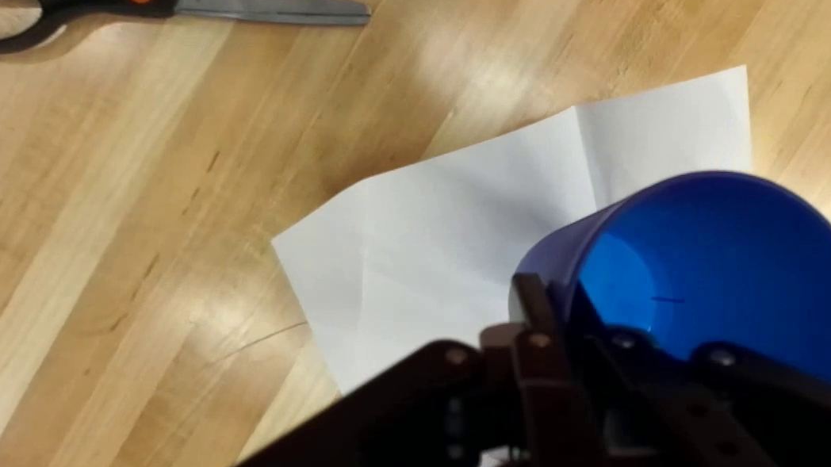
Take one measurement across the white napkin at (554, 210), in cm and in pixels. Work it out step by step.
Physical span: about 23.5 cm
Endpoints: (302, 306), (750, 137)
Span in the image = sqrt((750 - 302)^2 + (306 - 137)^2) = 479 px
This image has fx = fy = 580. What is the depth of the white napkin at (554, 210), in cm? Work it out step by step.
Depth = focal length * physical span / span in the image = 580 * 23.5 / 479 = 28.5 cm
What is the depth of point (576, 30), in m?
0.283
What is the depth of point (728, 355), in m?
0.118
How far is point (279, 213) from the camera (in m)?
0.287
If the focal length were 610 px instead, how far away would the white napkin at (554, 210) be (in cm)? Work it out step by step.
Depth = focal length * physical span / span in the image = 610 * 23.5 / 479 = 29.9 cm
